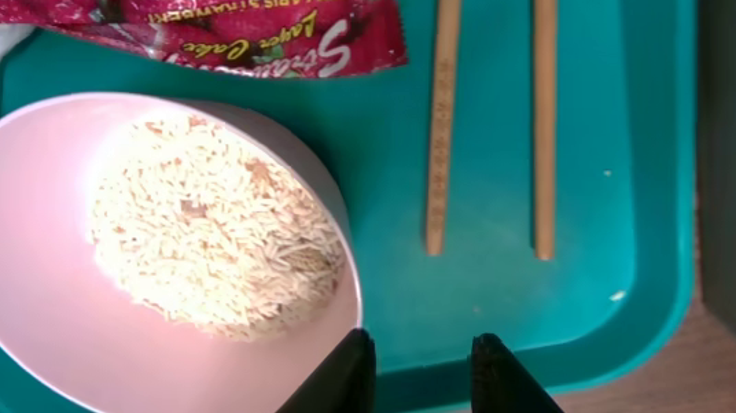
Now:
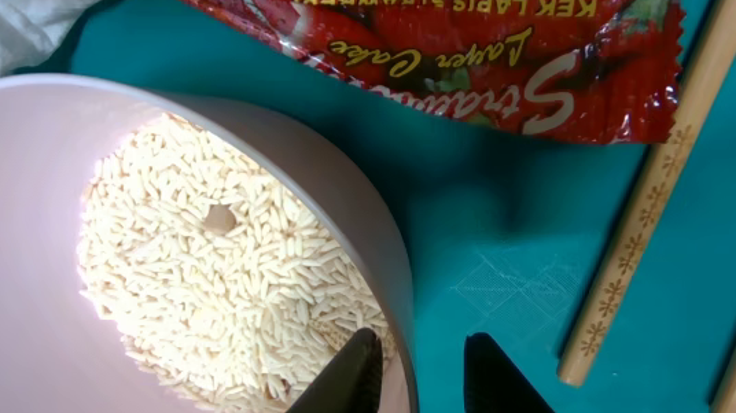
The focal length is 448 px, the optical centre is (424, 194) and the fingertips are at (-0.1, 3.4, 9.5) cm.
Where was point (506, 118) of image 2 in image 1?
[307, 70]
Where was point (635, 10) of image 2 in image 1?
out of view
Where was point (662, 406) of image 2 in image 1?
[502, 257]
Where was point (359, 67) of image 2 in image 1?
[205, 57]
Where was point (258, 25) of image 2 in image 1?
[128, 42]
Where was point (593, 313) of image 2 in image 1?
[432, 199]
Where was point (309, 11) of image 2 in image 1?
[163, 27]
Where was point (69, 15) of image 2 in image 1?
out of view
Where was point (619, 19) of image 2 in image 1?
out of view
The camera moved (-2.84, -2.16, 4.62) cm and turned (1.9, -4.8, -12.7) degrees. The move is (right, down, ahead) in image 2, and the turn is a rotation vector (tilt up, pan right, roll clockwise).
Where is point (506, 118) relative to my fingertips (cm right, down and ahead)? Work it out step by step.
Match in image 1: (307, 70)
Lens distortion: small
With the camera's turn undone = (307, 70) rotated by (-1.9, 4.8, 12.7) degrees = (374, 70)
Shift in x = 374 − 506 = -132 px
Pixels from centre = 374 − 424 = -50 px
Depth = (focal length × move right − pixels from centre × move ahead) ÷ shift = (448 × (-2.84) − (-50) × 4.62) ÷ (-132) = (-1272.32 − (-231)) ÷ (-132) = -1041.32 ÷ (-132) = 7.9 cm
Right of the camera = (x − centre x) × depth ÷ focal length = (506 − 424) × 7.9 ÷ 448 = 1.4 cm
Down from the camera = (y − centre y) × depth ÷ focal length = (118 − 194) × 7.9 ÷ 448 = -1.3 cm
From the fingertips = (right, down, depth) − fingertips = (1.4, -1.3, 7.9) − (-0.1, 3.4, 9.5) = (1.5, -4.7, -1.6) cm
Between the fingers? no
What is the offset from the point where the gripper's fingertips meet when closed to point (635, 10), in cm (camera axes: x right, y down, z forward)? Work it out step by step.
Match in image 1: out of view, so can't triangulate
Depth ≈ 7.7 cm
Right of the camera = (x − centre x) × depth ÷ focal length = (635 − 424) × 7.7 ÷ 448 = 3.6 cm
Down from the camera = (y − centre y) × depth ÷ focal length = (10 − 194) × 7.7 ÷ 448 = -3.2 cm
From the fingertips = (right, down, depth) − fingertips = (3.6, -3.2, 7.7) − (-0.1, 3.4, 9.5) = (3.7, -6.6, -1.8) cm
Between the fingers? no
